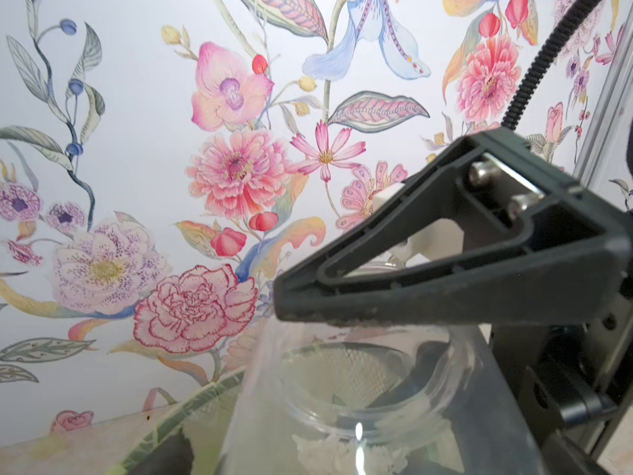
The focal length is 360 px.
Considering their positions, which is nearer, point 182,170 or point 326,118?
point 182,170

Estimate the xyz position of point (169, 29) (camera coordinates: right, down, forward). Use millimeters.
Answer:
(-145, -197, 399)

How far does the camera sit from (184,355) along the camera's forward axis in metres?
0.538

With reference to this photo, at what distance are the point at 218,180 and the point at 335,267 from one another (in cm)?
39.8

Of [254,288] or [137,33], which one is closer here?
[137,33]

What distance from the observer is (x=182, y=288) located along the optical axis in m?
0.502

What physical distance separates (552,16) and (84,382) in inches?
33.65

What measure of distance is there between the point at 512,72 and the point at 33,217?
672mm

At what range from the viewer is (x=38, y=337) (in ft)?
1.527

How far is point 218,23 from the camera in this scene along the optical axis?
409 millimetres

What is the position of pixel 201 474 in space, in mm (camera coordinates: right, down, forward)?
(-71, 142, 234)

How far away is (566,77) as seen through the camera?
0.604 m

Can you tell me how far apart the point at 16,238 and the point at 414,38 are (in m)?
0.516

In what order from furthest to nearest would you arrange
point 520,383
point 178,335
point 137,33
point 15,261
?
1. point 178,335
2. point 15,261
3. point 137,33
4. point 520,383

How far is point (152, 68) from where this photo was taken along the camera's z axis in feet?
1.330

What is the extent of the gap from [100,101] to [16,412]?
372 mm

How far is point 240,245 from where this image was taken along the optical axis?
1.666ft

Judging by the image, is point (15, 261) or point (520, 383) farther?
point (15, 261)

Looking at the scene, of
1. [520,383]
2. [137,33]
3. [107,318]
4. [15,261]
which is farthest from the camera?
[107,318]

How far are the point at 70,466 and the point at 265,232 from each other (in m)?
0.356

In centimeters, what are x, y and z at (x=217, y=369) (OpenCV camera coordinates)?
(-14.6, 19.0, 56.6)

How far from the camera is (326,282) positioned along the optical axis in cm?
9.0

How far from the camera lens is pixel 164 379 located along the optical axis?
1.776 feet
